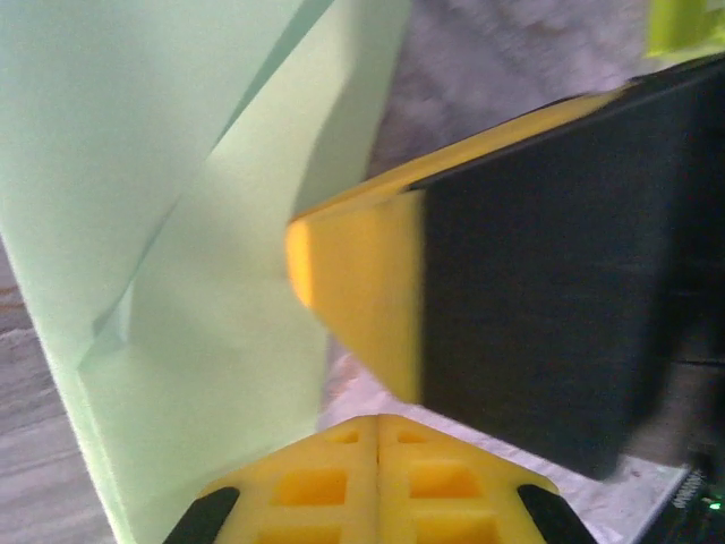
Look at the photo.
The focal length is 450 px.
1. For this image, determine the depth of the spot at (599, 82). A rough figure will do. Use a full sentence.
The distance between the lens and the spot at (599, 82) is 159 millimetres.
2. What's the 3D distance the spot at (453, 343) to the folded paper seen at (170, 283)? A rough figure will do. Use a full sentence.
The real-world distance between the spot at (453, 343) and the folded paper seen at (170, 283) is approximately 54 millimetres.
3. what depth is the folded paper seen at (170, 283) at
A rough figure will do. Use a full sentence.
The camera sees the folded paper seen at (170, 283) at a depth of 84 millimetres.
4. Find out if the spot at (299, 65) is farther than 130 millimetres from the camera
no
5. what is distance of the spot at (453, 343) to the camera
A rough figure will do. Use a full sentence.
The spot at (453, 343) sits 66 millimetres from the camera.
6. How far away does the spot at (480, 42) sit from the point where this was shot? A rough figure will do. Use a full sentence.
The estimated depth of the spot at (480, 42) from the camera is 121 millimetres.
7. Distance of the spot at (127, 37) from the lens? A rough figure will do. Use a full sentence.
In camera coordinates, the spot at (127, 37) has a depth of 73 millimetres.
